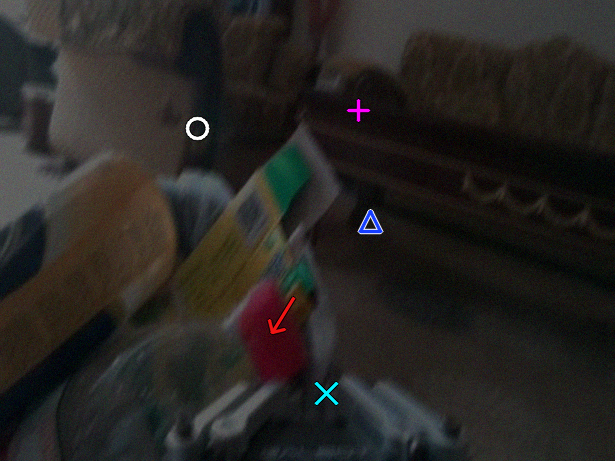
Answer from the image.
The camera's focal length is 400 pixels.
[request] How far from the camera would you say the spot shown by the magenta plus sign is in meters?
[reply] It's roughly 1.42 meters from the lens.
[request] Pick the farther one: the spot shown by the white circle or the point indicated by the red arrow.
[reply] It's the spot shown by the white circle.
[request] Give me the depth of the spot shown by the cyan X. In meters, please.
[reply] Somewhere near 0.17 meters.
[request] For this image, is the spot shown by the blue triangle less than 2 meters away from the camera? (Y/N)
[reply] N
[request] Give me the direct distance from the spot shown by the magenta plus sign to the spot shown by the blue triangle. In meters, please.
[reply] Approximately 1.00 meters.
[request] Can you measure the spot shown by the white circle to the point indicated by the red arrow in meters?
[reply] Estimated: 1.55 meters.
